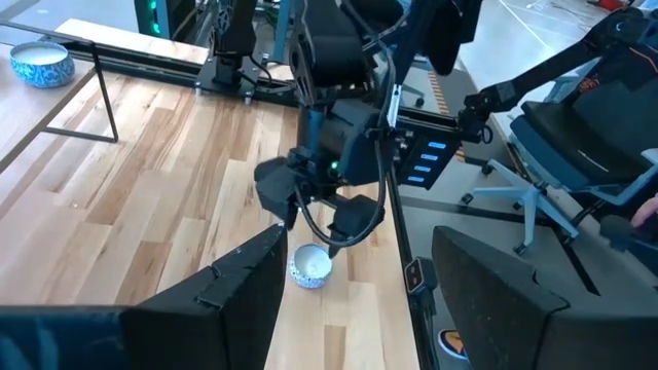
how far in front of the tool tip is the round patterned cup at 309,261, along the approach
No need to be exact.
~33 cm
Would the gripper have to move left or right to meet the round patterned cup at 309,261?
Left
